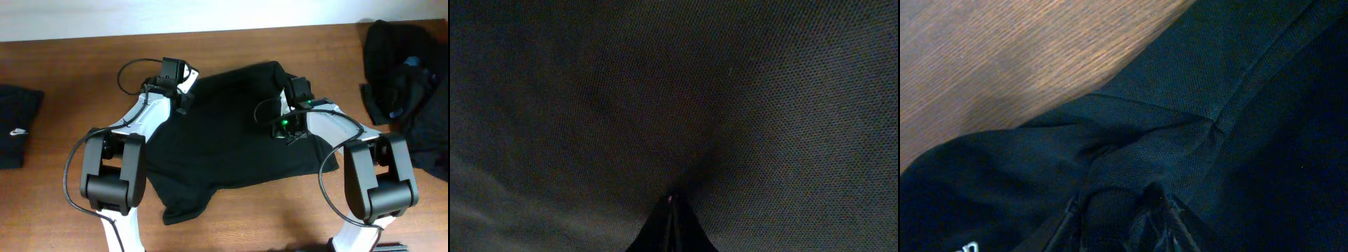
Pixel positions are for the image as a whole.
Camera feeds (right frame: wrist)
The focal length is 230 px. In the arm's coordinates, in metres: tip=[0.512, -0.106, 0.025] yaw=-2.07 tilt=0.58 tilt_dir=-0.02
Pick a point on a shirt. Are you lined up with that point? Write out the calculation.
Shirt: pixel (1166, 133)
Going straight down, the gripper lands at: (1122, 207)
Offset right in the image ≈ 0.016 m
Offset up in the image ≈ 0.031 m
Image right, in the arm's axes = (cos(yaw), sin(yaw)) = (cos(-2.07), sin(-2.07)) = (-0.479, -0.878)
Image up, in the arm's axes = (-sin(yaw), cos(yaw)) = (0.878, -0.479)
Move = offset right × image right + offset up × image up = 0.016 × (-0.479, -0.878) + 0.031 × (0.878, -0.479) = (0.020, -0.029) m
Goal = tip + move = (0.512, -0.106) + (0.020, -0.029) = (0.532, -0.135) m
Length of the move = √(0.020² + (-0.029)²) = 0.035 m
Lined up (within 0.02 m)? 0.035 ≥ 0.02, so no
